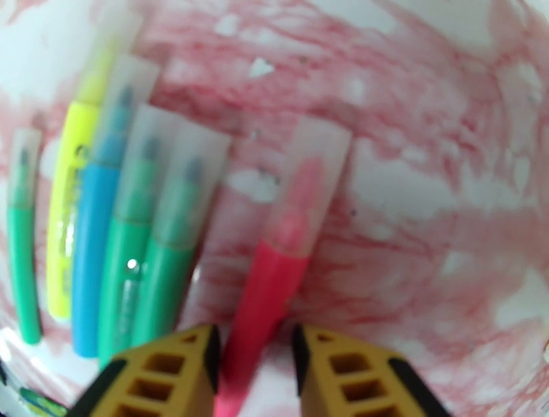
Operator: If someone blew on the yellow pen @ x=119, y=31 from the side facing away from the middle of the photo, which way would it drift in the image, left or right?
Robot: right
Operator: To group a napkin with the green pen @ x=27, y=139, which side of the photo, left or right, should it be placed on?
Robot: left
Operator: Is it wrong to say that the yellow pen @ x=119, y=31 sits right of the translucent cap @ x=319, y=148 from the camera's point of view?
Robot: yes
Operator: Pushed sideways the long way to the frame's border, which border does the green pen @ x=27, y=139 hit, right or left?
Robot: right
